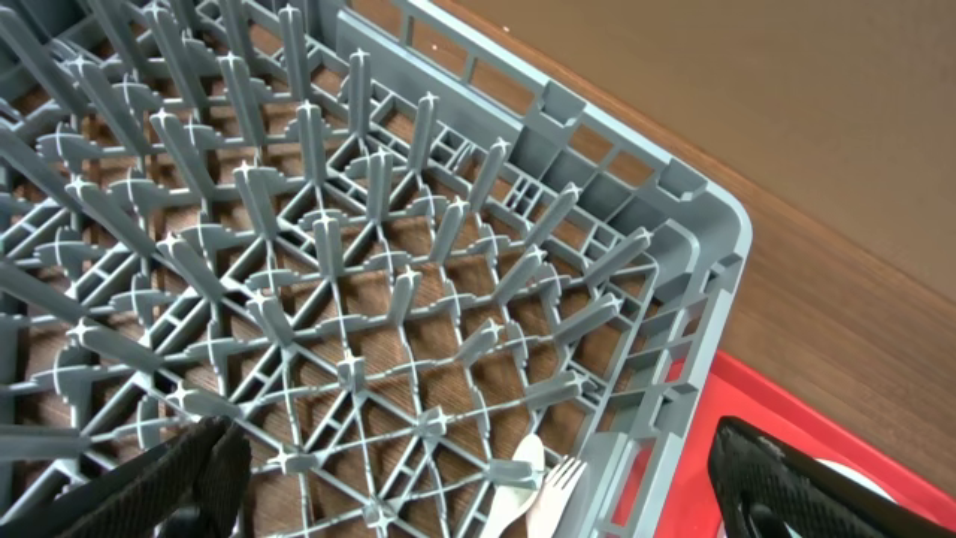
**Question:** Reading the photo right to left like a line of Arabic text, do you come to the rack at (702, 224) before or after the photo's centre?
**Answer:** before

**Question:** If you stood in front of the camera facing into its lens, which hand would be on the side of the rack at (702, 224): left or right?
**Answer:** left

